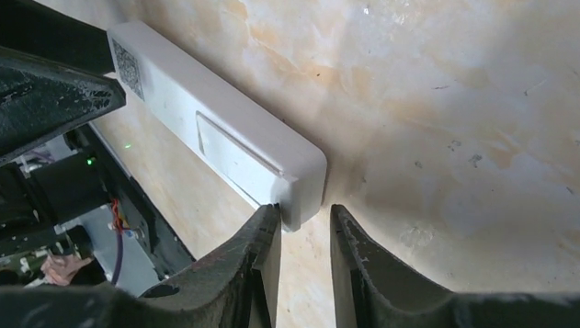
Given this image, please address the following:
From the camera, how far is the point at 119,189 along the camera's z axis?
0.41m

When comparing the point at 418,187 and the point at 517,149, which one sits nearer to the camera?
the point at 517,149

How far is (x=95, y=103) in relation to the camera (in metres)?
0.19

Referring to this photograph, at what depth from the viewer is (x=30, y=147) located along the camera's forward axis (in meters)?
0.19

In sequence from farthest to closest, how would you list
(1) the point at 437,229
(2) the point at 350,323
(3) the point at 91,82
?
(3) the point at 91,82
(1) the point at 437,229
(2) the point at 350,323

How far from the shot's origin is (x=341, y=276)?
10.5 centimetres

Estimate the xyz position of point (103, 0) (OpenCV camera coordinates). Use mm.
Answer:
(-120, -105, 259)

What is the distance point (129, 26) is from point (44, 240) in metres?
0.28

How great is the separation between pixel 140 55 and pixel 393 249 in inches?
5.81

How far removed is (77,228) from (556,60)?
86.2cm

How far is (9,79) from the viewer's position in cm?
17.4

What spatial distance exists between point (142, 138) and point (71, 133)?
19.9 cm

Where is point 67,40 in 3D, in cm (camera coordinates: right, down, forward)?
(-12.8, -7.1, 23.5)

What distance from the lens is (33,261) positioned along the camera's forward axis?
2.85m

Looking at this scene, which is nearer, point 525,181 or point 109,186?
point 525,181

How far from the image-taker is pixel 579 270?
95mm

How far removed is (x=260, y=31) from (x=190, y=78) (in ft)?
0.15

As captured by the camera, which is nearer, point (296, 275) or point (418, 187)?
point (418, 187)

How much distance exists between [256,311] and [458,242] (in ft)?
0.22

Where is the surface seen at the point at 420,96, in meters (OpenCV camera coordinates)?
(0.037, -0.019, 0.110)

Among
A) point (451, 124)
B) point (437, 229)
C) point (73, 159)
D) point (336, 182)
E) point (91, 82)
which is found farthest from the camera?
point (73, 159)

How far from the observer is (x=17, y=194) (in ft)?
1.23

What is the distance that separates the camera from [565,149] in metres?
0.09
